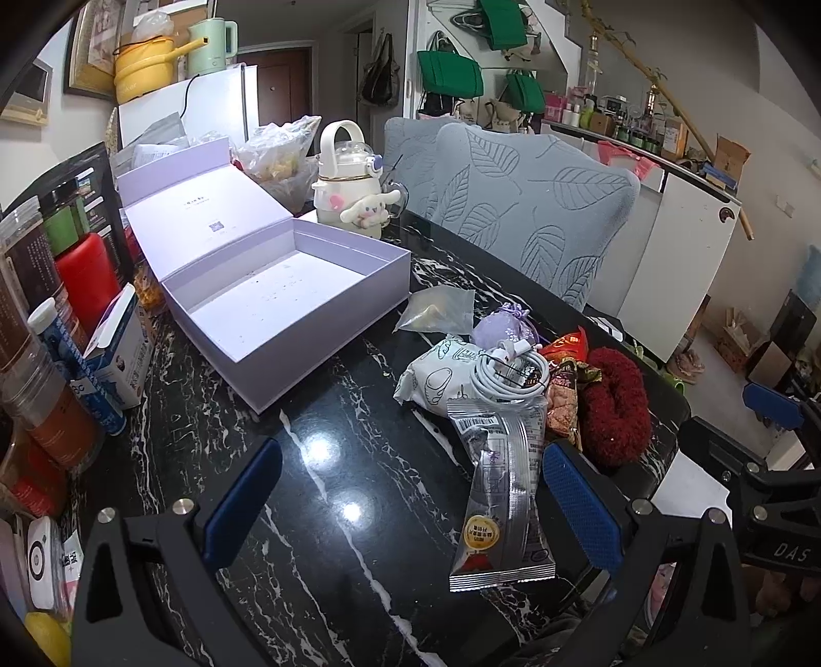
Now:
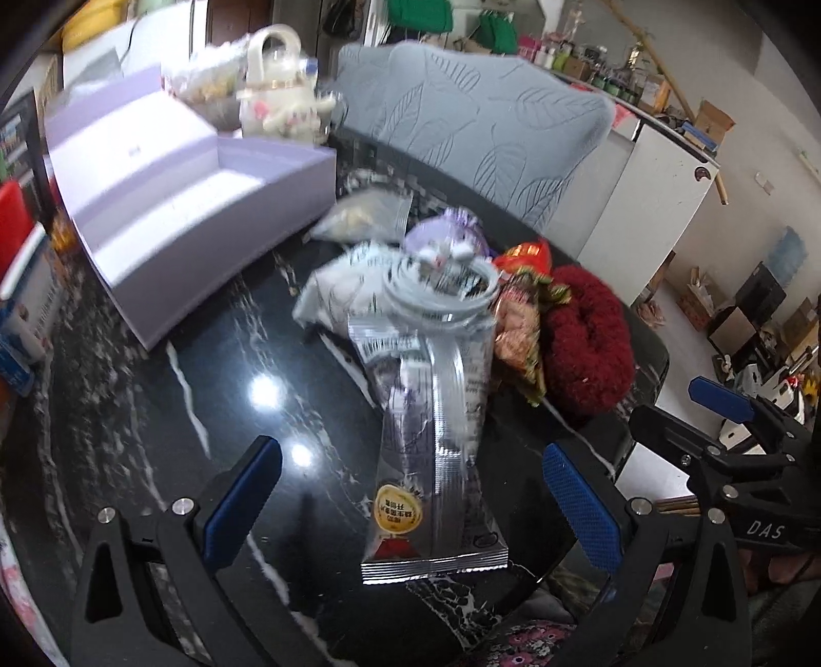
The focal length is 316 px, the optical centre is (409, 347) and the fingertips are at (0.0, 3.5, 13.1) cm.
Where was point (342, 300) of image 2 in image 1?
[436, 387]
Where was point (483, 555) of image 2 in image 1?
[537, 568]
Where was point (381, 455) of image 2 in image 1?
[470, 496]
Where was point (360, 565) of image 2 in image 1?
[449, 577]
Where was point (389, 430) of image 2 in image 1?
[479, 478]
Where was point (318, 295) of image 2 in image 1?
[413, 380]
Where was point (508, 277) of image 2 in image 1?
[555, 366]
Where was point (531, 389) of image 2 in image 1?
[572, 448]
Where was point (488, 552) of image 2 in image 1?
[541, 566]
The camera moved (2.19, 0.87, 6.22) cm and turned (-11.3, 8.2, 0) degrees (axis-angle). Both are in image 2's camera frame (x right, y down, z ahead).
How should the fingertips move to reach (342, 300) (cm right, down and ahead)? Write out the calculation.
In image 1: (436, 387)
Lens distortion: small
Corrected for the turn = (436, 387) rotated by (11.3, -8.2, 0) degrees = (391, 324)
Shift in x = 391 − 342 = 49 px
Pixels from centre = 391 − 409 = -18 px
Depth = (focal length × move right − pixels from centre × move ahead) ÷ shift = (316 × 2.19 − (-18) × 6.22) ÷ 49 = (692.04 − (-111.96)) ÷ 49 = 804 ÷ 49 = 16.4 cm
Right of the camera = (x − centre x) × depth ÷ focal length = (342 − 409) × 16.4 ÷ 316 = -3.5 cm
Down from the camera = (y − centre y) × depth ÷ focal length = (300 − 347) × 16.4 ÷ 316 = -2.4 cm
From the fingertips = (right, down, depth) − fingertips = (-3.5, -2.4, 16.4) − (0.0, 3.5, 13.1) = (-3.5, -5.9, 3.3) cm
Would closing now pinch that exact spot? no
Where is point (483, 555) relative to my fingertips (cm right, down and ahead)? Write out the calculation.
In image 1: (537, 568)
Lens distortion: too large to triangulate
Estimated depth ≈ 11.8 cm
Right of the camera ≈ 3.4 cm
Down from the camera ≈ 9.5 cm
From the fingertips = (right, down, depth) − fingertips = (3.4, 9.5, 11.8) − (0.0, 3.5, 13.1) = (3.4, 6.0, -1.3) cm
Would closing now pinch that exact spot? no
